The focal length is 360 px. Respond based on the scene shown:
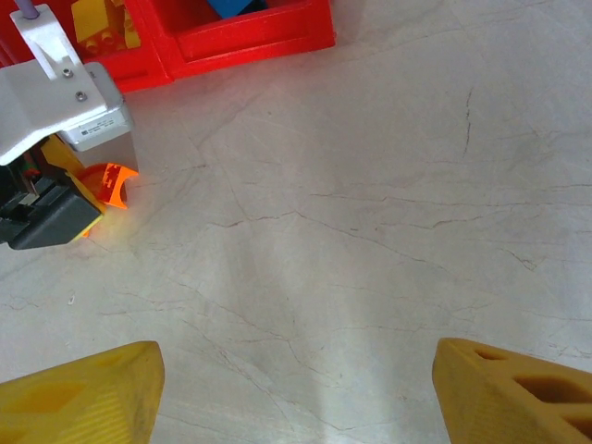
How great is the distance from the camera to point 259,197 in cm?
26.2

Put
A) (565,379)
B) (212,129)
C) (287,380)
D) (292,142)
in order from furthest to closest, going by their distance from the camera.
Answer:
(212,129)
(292,142)
(287,380)
(565,379)

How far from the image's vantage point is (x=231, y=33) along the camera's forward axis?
22.9cm

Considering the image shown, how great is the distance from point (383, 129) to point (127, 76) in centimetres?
18.6

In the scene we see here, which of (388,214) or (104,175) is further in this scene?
(104,175)

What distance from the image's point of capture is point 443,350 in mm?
88

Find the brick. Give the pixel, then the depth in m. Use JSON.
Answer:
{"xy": [108, 183], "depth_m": 0.282}

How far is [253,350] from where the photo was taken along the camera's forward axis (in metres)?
0.247

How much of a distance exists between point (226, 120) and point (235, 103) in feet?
0.050

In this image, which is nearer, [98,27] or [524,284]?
[524,284]

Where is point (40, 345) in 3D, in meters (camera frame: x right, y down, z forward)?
(-0.212, 0.103, 0.303)

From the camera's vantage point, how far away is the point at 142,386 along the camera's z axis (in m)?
0.082

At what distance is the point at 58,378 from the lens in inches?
2.79

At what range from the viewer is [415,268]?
0.732ft

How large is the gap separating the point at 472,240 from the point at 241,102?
189 mm

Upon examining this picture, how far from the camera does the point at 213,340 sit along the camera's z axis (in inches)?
10.10

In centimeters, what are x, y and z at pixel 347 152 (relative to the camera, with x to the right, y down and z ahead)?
(3.8, -4.8, 24.7)

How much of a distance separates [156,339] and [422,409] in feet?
0.618
